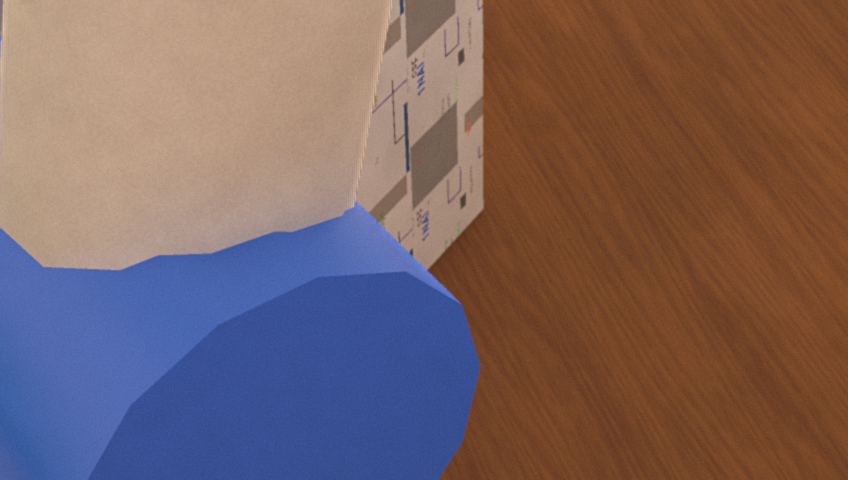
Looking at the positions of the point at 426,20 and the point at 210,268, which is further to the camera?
the point at 426,20

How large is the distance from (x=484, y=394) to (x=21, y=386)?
0.939ft

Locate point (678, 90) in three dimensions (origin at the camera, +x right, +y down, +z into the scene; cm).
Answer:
(10.5, -6.1, 77.8)

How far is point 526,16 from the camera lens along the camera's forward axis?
818 millimetres

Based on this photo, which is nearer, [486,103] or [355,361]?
[355,361]

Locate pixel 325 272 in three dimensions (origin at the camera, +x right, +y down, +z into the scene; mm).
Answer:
(-20, 7, 382)

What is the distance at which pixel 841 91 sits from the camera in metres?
0.775

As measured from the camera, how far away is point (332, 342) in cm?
39.4

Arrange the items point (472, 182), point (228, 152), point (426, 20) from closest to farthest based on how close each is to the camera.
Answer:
point (228, 152) → point (426, 20) → point (472, 182)

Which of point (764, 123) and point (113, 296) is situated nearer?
point (113, 296)

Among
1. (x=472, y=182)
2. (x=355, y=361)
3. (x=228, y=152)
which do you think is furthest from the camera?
(x=472, y=182)

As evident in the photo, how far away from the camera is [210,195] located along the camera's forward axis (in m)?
0.377

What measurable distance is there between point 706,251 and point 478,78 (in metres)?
0.110

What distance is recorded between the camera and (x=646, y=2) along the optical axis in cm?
82.3

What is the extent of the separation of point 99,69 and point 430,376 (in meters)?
0.107

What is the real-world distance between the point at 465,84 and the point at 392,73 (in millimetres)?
57

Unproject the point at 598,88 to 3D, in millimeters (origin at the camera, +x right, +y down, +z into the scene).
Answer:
(72, -62, 780)

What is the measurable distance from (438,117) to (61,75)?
0.304 meters

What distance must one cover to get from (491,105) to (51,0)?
1.385 ft

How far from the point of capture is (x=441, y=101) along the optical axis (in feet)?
2.167

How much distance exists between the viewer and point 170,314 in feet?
1.234

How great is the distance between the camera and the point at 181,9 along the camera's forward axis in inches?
13.89

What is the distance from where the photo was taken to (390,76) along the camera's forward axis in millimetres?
621
